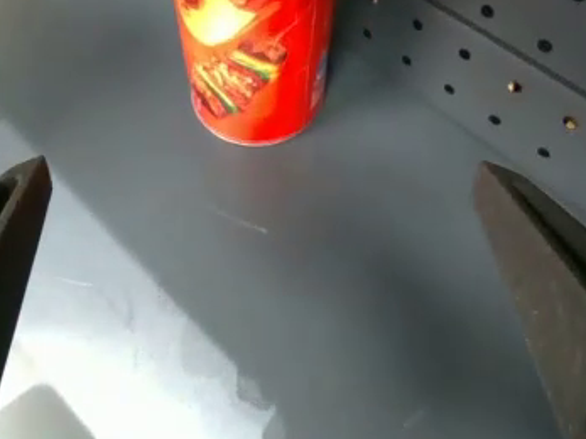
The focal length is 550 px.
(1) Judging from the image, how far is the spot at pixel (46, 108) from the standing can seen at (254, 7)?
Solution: about 15.3 cm
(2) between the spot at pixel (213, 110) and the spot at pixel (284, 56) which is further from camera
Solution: the spot at pixel (213, 110)
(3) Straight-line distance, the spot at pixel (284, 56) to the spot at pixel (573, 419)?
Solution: about 16.0 cm
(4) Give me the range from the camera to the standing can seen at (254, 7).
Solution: about 18.7 cm
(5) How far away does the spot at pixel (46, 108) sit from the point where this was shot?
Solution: about 28.2 cm
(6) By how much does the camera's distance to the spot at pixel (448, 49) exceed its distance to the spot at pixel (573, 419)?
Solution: about 15.6 cm
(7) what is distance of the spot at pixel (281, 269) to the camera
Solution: about 25.5 cm
